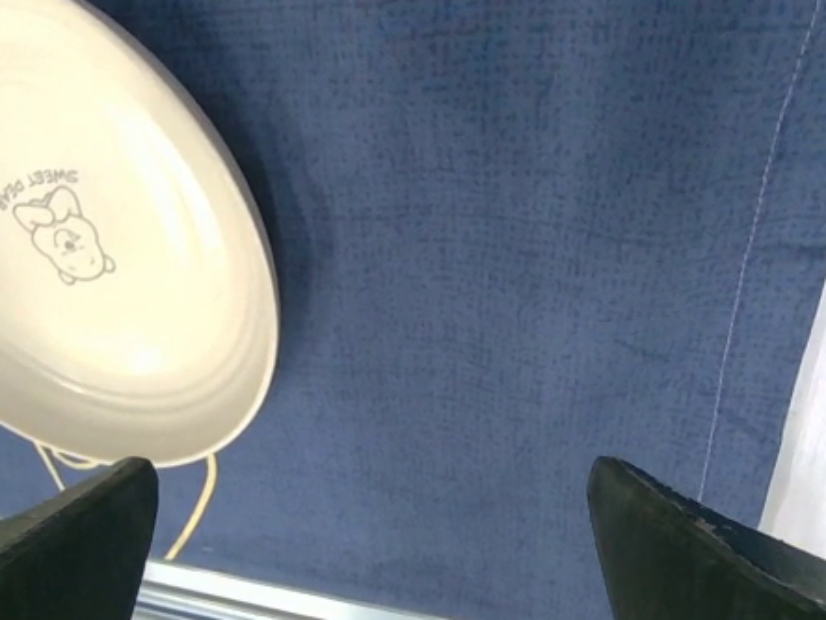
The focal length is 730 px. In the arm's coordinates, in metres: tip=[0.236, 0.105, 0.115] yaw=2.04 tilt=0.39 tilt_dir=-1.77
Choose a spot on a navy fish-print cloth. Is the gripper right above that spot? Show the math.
Navy fish-print cloth: pixel (551, 153)
Spot straight below the gripper: (473, 251)
Error right in the image ≈ 0.019 m
Error up in the image ≈ 0.034 m
Image right, in the arm's axes = (cos(yaw), sin(yaw)) = (cos(2.04), sin(2.04)) = (-0.452, 0.892)
Image up, in the arm's axes = (-sin(yaw), cos(yaw)) = (-0.892, -0.452)
Move = error right × image right + error up × image up = 0.019 × (-0.452, 0.892) + 0.034 × (-0.892, -0.452) = (-0.039, 0.002) m
Goal = tip + move = (0.236, 0.105) + (-0.039, 0.002) = (0.197, 0.107) m
Distance to move = √((-0.039)² + 0.002²) = 0.039 m
Lined up (within 0.02 m)? 0.039 ≥ 0.02, so no
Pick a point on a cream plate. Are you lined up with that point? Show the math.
Cream plate: pixel (23, 196)
Spot straight below the gripper: (473, 251)
Error right in the image ≈ -0.170 m
Error up in the image ≈ -0.006 m (as if seen from straight overhead; perspective puts the point's pixel above the landing spot)
Image right, in the arm's axes = (cos(yaw), sin(yaw)) = (cos(2.04), sin(2.04)) = (-0.452, 0.892)
Image up, in the arm's axes = (-sin(yaw), cos(yaw)) = (-0.892, -0.452)
Move = error right × image right + error up × image up = -0.170 × (-0.452, 0.892) + (-0.006) × (-0.892, -0.452) = (0.082, -0.149) m
Goal = tip + move = (0.236, 0.105) + (0.082, -0.149) = (0.318, -0.044) m
Distance to move = √(0.082² + (-0.149)²) = 0.170 m
Lined up (within 0.02 m)? 0.170 ≥ 0.02, so no
